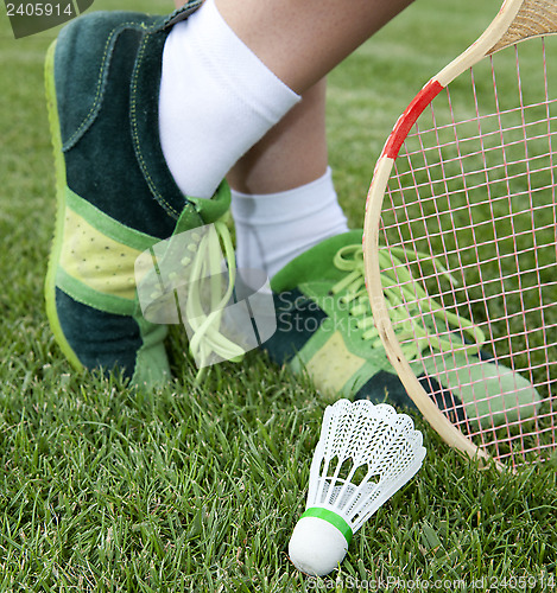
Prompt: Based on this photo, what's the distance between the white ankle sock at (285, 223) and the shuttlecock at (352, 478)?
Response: 0.192 m

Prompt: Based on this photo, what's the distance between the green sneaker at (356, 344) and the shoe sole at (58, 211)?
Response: 0.190 m

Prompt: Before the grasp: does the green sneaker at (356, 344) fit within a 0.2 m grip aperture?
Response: Yes

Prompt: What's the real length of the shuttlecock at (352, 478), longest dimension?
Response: 0.091 m

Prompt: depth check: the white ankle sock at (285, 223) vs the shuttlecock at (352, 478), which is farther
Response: The white ankle sock

